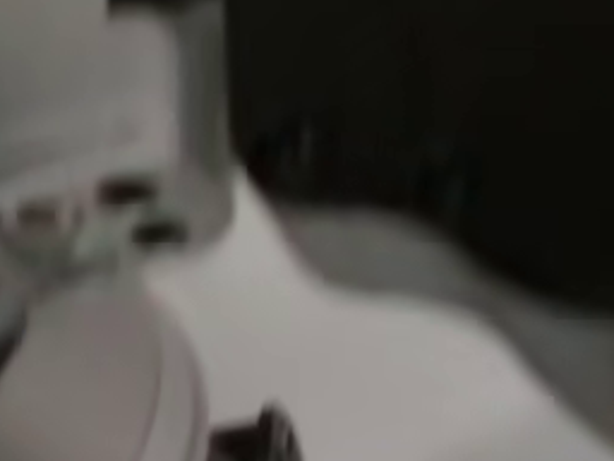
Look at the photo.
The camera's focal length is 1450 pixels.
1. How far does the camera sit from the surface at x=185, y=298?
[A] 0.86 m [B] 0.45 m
[B]
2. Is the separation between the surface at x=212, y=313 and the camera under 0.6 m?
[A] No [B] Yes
[B]
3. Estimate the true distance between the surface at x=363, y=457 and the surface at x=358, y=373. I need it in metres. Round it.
0.03 m.
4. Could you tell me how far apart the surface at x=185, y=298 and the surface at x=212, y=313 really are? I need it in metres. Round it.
0.01 m.
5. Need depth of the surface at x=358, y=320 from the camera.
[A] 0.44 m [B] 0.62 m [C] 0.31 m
[A]
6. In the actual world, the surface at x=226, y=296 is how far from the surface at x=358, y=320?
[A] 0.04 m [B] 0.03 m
[A]
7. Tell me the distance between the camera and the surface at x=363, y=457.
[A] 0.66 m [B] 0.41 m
[B]
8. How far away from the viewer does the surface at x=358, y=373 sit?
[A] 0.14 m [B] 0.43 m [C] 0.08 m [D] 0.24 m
[B]
